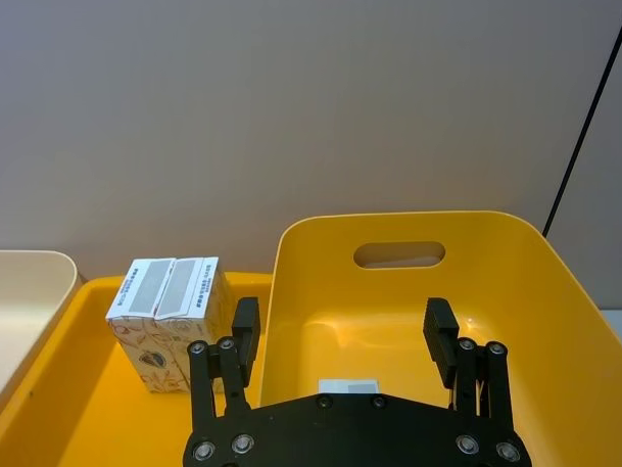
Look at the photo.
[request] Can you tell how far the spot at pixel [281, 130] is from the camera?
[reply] 29.6 cm
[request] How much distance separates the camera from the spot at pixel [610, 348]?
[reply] 23.3 cm
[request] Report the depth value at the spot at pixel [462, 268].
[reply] 36.3 cm
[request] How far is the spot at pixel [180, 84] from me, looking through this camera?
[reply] 27.8 cm
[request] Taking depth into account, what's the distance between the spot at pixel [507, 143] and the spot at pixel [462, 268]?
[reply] 12.1 cm
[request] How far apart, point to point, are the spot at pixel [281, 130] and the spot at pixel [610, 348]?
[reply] 25.4 cm
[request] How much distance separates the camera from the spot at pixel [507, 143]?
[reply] 29.3 cm
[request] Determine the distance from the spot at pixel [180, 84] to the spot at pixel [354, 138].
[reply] 12.9 cm
